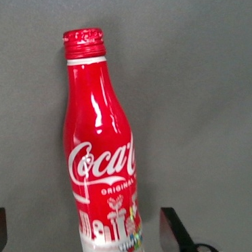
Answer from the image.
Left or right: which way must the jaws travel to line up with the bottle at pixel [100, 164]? right
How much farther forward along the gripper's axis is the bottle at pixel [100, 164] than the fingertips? 16 mm
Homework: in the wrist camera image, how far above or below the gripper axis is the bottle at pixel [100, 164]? 25 mm up
